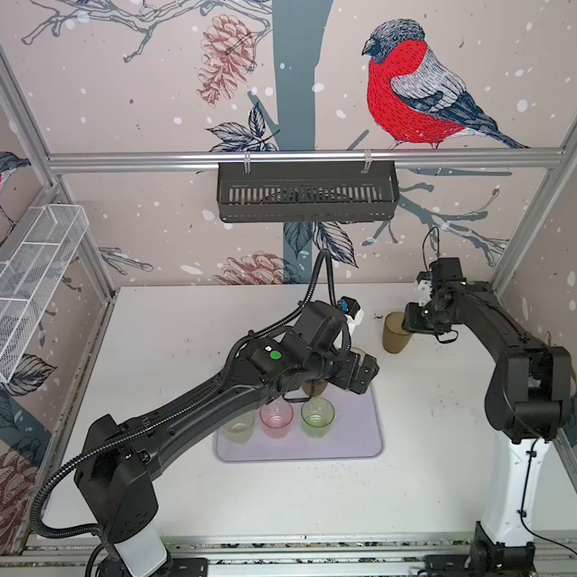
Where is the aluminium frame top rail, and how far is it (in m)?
(59, 161), 0.935 m
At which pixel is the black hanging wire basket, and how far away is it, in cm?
(366, 191), 95.2 cm
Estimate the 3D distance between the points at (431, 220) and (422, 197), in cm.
8.6
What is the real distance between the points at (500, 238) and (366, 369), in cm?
73.7
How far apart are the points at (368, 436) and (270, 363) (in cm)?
47.1
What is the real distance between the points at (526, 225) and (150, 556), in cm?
114.6
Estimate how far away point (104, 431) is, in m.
0.45
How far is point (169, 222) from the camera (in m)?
1.10
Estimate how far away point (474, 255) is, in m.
1.19
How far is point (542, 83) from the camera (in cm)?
84.3
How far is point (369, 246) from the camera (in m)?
1.17
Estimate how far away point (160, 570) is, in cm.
64.9
